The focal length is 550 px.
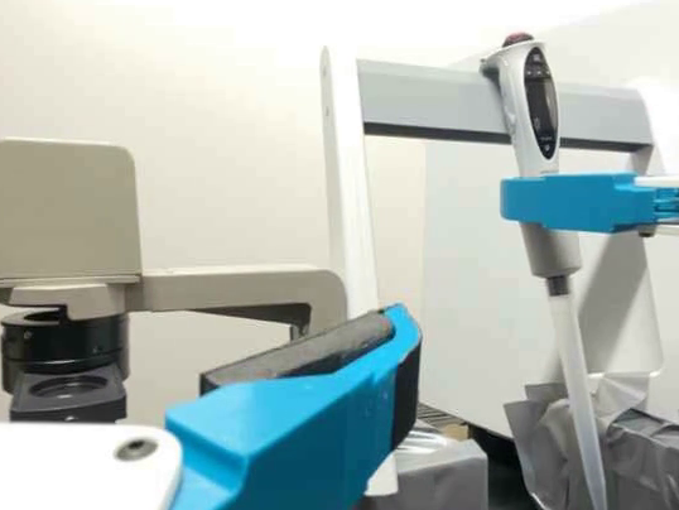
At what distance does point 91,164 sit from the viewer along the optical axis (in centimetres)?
26.6

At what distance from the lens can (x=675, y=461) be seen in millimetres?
392

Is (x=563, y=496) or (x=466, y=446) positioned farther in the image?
(x=563, y=496)

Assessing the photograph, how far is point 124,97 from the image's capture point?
82.0cm

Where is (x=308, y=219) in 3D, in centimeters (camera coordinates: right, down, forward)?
(-5.1, -5.9, 90.4)

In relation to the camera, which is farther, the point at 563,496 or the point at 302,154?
the point at 302,154

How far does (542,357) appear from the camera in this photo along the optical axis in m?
0.58

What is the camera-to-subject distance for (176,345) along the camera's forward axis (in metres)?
0.91

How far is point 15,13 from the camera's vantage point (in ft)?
2.55

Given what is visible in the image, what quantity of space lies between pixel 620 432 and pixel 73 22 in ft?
2.79

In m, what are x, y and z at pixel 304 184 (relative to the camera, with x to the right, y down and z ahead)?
(-0.057, -0.115, 0.902)

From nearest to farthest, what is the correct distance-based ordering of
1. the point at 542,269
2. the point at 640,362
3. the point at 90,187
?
the point at 90,187 < the point at 542,269 < the point at 640,362

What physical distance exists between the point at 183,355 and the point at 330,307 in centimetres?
65.0

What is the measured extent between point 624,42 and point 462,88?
21.3 cm

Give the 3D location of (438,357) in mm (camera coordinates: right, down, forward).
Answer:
(128, 133, 714)

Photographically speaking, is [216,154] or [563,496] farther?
[216,154]

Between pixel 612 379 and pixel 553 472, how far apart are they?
0.337ft

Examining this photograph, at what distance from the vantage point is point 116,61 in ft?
2.68

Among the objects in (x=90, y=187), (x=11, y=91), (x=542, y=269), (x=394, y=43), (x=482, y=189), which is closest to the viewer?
(x=90, y=187)

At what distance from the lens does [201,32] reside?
2.796ft

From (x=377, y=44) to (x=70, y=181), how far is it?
0.77 m

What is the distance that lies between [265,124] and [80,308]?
2.185ft

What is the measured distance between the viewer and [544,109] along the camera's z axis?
39.0 centimetres
